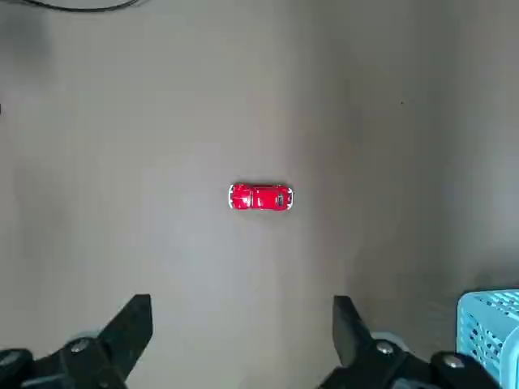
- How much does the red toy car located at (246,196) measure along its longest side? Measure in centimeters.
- 11.6 cm
